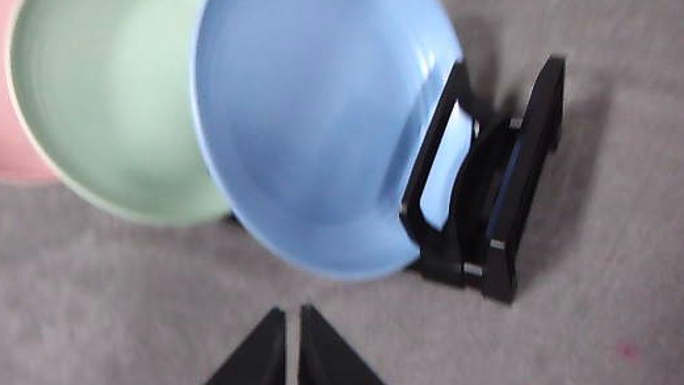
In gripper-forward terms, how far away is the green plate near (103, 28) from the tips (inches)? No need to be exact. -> about 12 in
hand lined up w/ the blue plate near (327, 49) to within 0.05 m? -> yes
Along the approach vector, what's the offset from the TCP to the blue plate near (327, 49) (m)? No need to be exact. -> about 0.26 m
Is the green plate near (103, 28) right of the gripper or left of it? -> left
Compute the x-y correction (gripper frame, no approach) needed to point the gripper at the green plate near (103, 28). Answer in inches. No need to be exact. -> 5 in to the left and 1 in up
